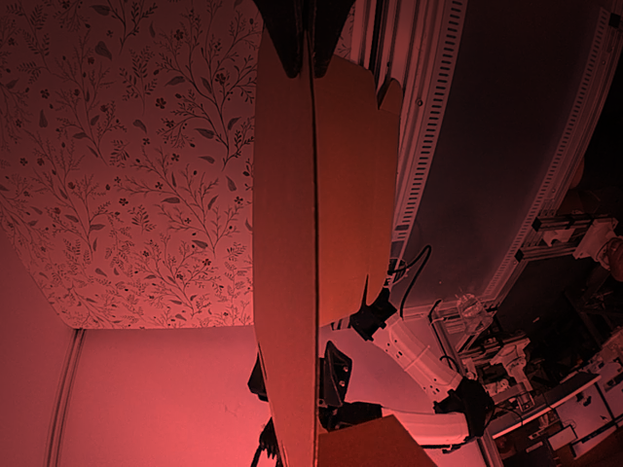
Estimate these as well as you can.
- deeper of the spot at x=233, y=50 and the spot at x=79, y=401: The spot at x=79, y=401
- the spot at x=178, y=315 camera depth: 749 mm
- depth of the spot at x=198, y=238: 604 mm
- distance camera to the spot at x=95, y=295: 663 mm
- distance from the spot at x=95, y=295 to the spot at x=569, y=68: 1140 mm
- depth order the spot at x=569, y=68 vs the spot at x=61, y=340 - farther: The spot at x=61, y=340
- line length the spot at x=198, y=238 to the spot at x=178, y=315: 261 mm
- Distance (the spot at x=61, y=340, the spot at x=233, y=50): 827 mm
